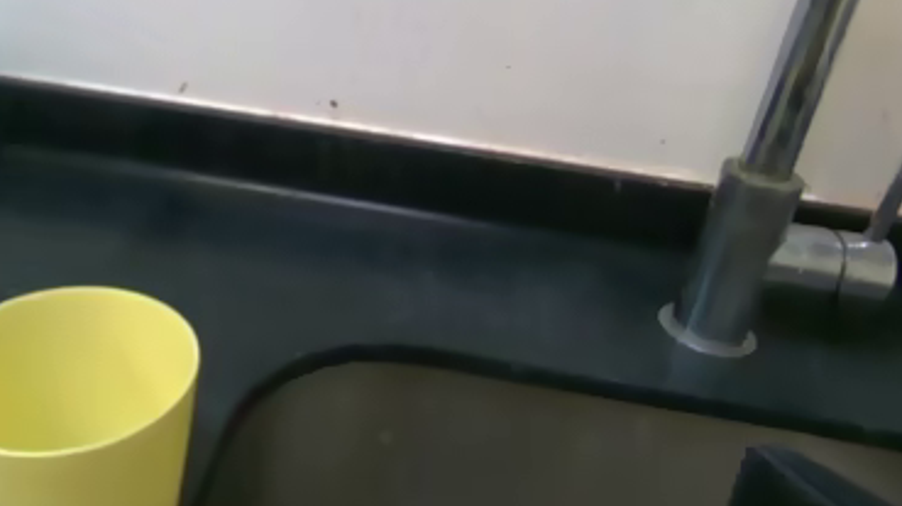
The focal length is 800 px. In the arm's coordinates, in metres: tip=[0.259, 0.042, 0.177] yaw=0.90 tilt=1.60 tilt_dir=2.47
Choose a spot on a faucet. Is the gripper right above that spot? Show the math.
Faucet: pixel (798, 72)
Going straight down, the gripper lands: below the image
Error right in the image ≈ 0.197 m
Error up in the image ≈ 0.273 m
Image right, in the arm's axes = (cos(yaw), sin(yaw)) = (cos(0.90), sin(0.90)) = (0.622, 0.783)
Image up, in the arm's axes = (-sin(yaw), cos(yaw)) = (-0.783, 0.622)
Move = error right · image right + error up · image up = 0.197 · (0.622, 0.783) + 0.273 · (-0.783, 0.622) = (-0.091, 0.324) m
Target = tip + move = (0.259, 0.042) + (-0.091, 0.324) = (0.168, 0.366) m
Distance to move = √((-0.091)² + 0.324²) = 0.337 m
Lined up (within 0.02 m)? 0.337 ≥ 0.02, so no
